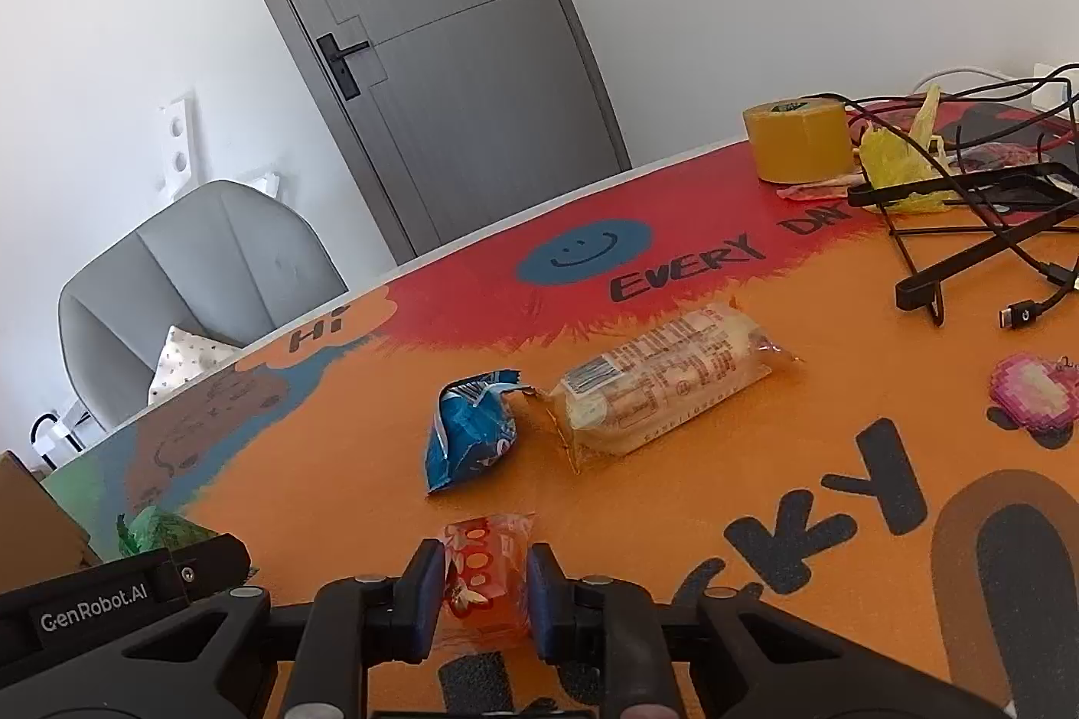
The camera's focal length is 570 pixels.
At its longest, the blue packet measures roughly 4.3 cm.
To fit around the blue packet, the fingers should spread 3.1 cm.
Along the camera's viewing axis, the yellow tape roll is 29.7 cm out.
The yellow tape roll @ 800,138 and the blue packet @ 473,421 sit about 29.2 cm from each other.
